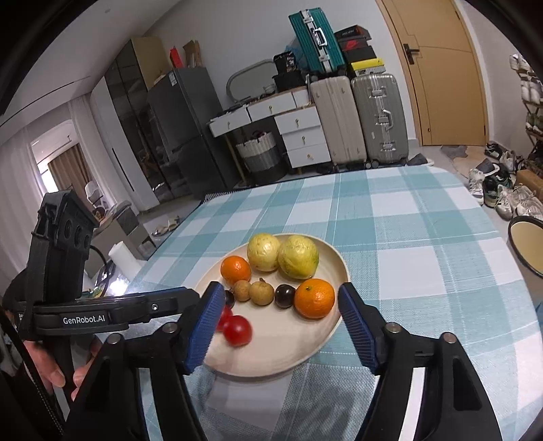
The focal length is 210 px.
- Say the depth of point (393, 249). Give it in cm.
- 23.5cm
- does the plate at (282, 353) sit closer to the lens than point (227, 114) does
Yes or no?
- Yes
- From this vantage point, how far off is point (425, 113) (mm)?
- 1359mm
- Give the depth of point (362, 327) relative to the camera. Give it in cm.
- 7.9cm
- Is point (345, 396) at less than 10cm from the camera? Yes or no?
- No
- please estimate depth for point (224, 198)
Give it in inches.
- 23.2in
